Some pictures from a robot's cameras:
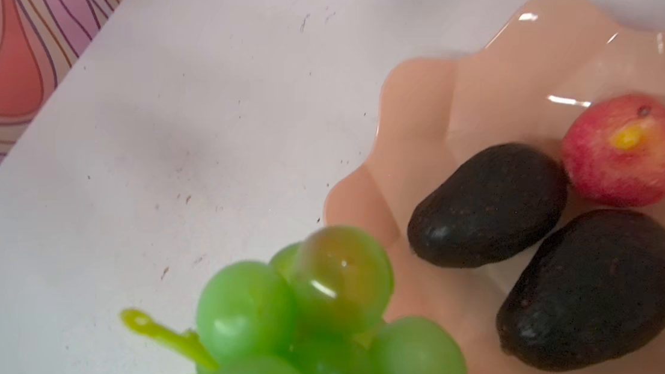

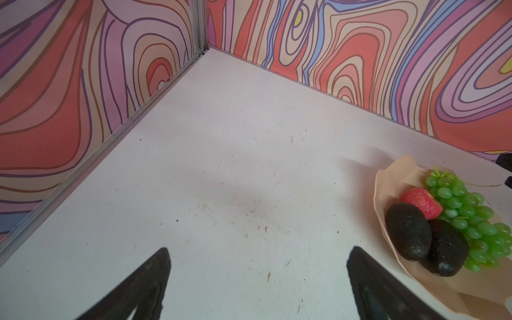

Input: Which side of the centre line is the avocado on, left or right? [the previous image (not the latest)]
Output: right
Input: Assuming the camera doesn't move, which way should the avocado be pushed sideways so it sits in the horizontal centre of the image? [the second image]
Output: left
